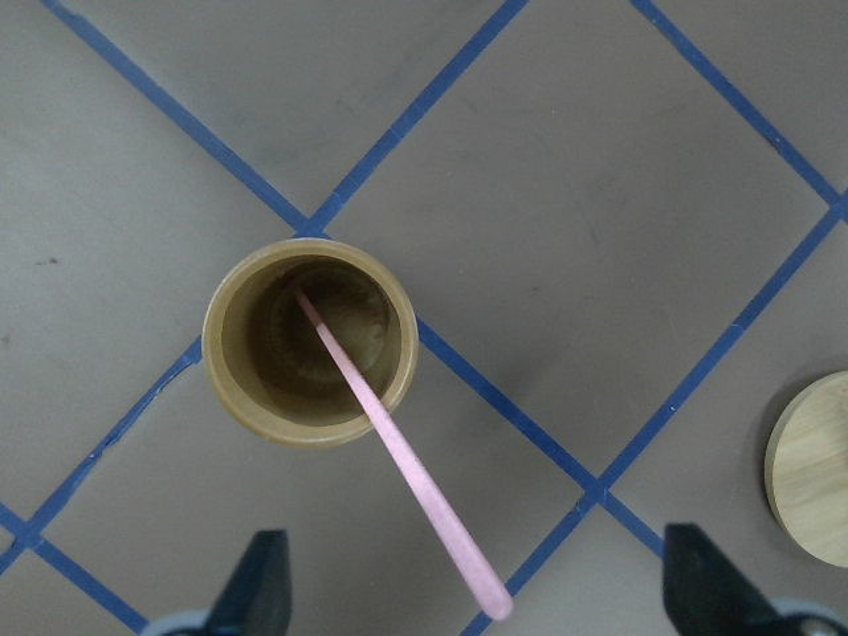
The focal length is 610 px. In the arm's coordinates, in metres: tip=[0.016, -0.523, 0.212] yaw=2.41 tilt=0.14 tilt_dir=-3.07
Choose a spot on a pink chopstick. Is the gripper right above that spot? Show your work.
Pink chopstick: at (399, 444)
Going straight down, the gripper lands at: (461, 519)
Offset right in the picture ~ -0.016 m
Offset up in the picture ~ 0.015 m
Picture right, in the arm's axes = (cos(yaw), sin(yaw)) = (cos(2.41), sin(2.41)) = (-0.744, 0.668)
Picture up, in the arm's axes = (-sin(yaw), cos(yaw)) = (-0.668, -0.744)
Move = offset right * picture right + offset up * picture up = -0.016 * (-0.744, 0.668) + 0.015 * (-0.668, -0.744) = (0.002, -0.022) m
Target = tip + move = (0.016, -0.523) + (0.002, -0.022) = (0.018, -0.545) m
Length of the move = sqrt(0.002**2 + (-0.022)**2) = 0.022 m
Lined up (within 0.02 m)? 0.022 >= 0.02, so no
